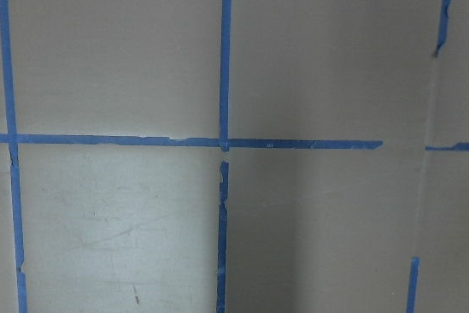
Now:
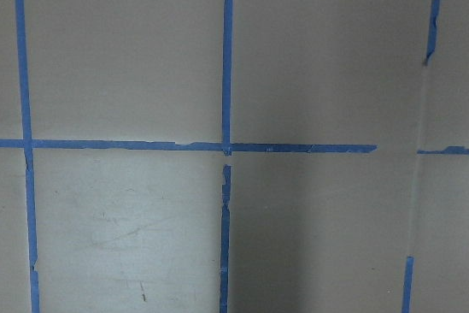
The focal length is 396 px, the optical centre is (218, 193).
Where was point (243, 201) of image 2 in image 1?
[242, 199]
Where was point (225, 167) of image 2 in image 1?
[223, 164]
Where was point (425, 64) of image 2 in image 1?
[434, 56]
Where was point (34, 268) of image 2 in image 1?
[21, 270]
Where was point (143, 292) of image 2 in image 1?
[136, 295]
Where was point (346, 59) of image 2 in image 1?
[351, 49]
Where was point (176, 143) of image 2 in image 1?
[171, 138]
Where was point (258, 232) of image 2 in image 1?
[257, 232]
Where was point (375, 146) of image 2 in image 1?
[381, 142]
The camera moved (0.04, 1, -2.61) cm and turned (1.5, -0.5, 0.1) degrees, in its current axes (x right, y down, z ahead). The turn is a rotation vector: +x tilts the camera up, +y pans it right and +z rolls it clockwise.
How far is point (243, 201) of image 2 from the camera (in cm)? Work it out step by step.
In image 1: (242, 199)
Lens distortion: small
Corrected for the turn = (242, 199) rotated by (-1.5, 0.5, -0.1) degrees = (246, 209)
Parallax in y = 209 - 201 = 8 px, too small to triangulate
Estimated depth ≈ 50.0 cm
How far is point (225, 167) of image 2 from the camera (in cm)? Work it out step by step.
In image 1: (223, 164)
Lens distortion: small
Corrected for the turn = (223, 164) rotated by (-1.5, 0.5, -0.1) degrees = (226, 174)
Parallax in y = 174 - 167 = 7 px, too small to triangulate
Estimated depth ≈ 49.3 cm
